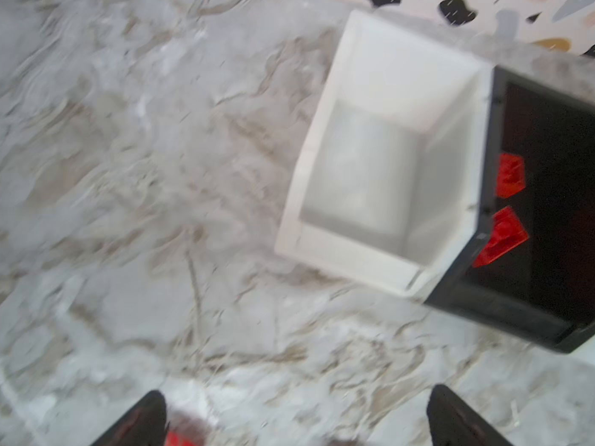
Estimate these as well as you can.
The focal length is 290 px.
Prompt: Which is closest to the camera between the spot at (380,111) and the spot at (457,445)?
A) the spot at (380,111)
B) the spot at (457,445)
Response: B

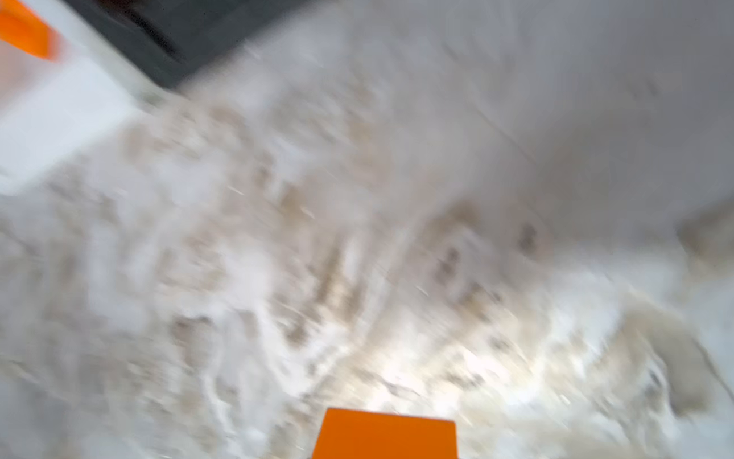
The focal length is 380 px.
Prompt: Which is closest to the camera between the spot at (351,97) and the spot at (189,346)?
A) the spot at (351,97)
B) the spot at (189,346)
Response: A

